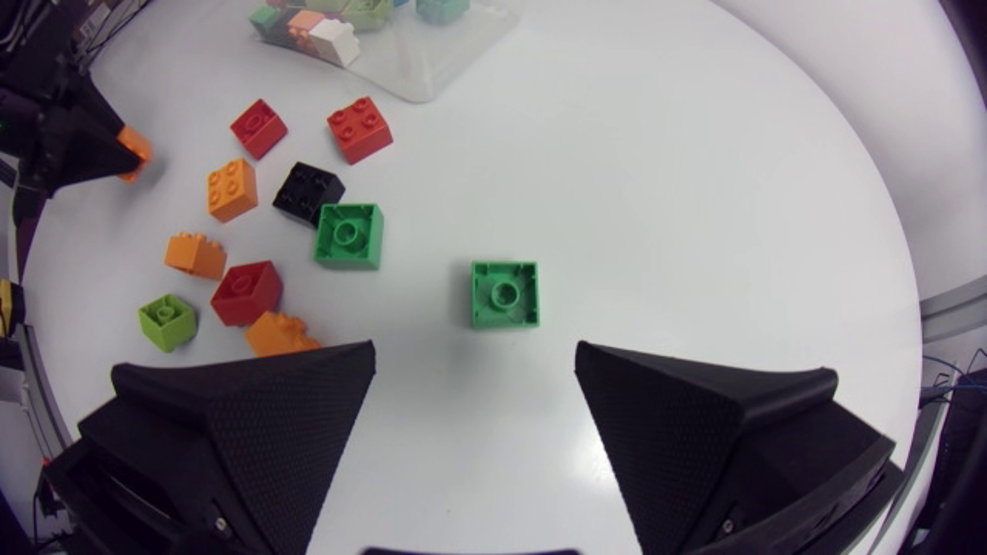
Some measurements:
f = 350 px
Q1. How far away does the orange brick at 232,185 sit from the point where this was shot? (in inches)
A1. about 7.1 in

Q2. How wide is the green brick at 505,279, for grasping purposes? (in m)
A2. about 0.032 m

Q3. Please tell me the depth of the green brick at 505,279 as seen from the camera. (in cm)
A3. about 16.9 cm

